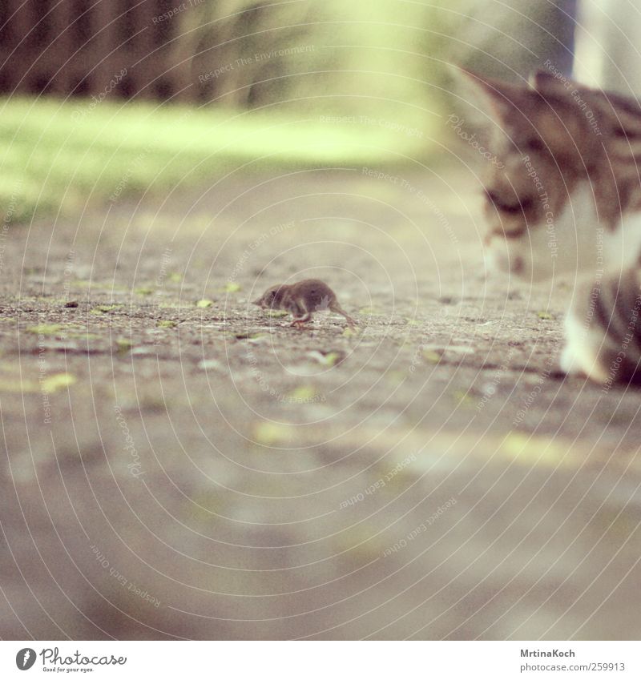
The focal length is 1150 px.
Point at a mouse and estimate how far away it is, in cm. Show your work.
Location: (302, 300)
Opposite edges: (253, 300), (355, 321)
Size in pixels = √((355 − 253)² + (321 − 300)²) = 104 px
Real size ≈ 6.5 cm
Distance = focal length × real size / size in pixels = 1150 × 6.5 / 104 = 71.9 cm
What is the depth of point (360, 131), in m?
0.722
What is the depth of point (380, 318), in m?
0.726
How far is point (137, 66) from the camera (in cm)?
71.9
